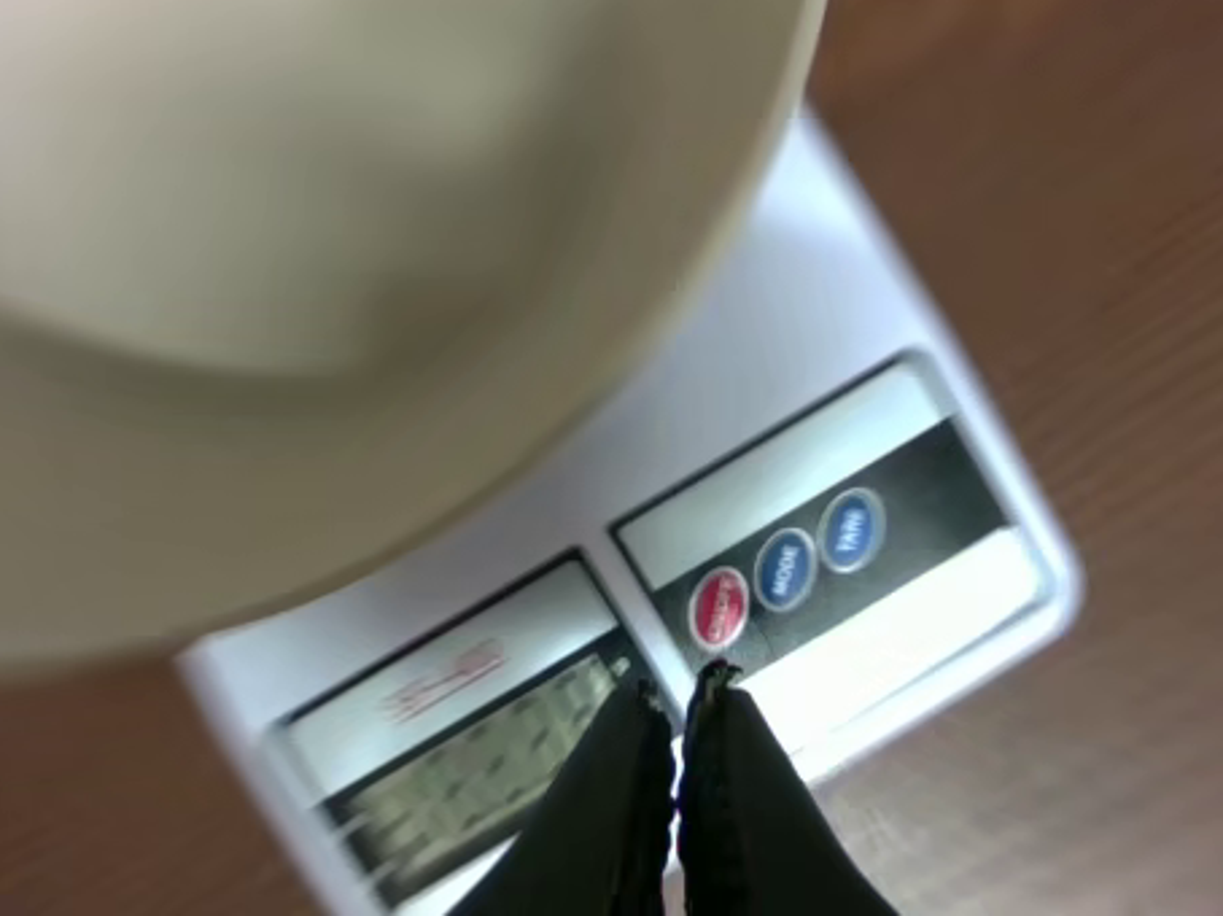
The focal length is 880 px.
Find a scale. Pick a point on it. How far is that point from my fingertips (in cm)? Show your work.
Where the fingertips would meet: at (674, 742), depth ≈ 9.5 cm
Scale: at (779, 515), depth ≈ 16.4 cm
Forward = object depth - fingertip depth = 16.4 - 9.5 = 6.9 cm
Right of the fingertips ≈ 1.9 cm
Down from the fingertips ≈ -1.8 cm
Straight-line distance = √(forward² + right² + down²) = √(6.9² + 1.9² + (-1.8)²) = 7.4 cm
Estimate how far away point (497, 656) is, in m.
0.162
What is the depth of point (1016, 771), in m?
0.177
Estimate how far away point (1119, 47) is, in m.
0.191
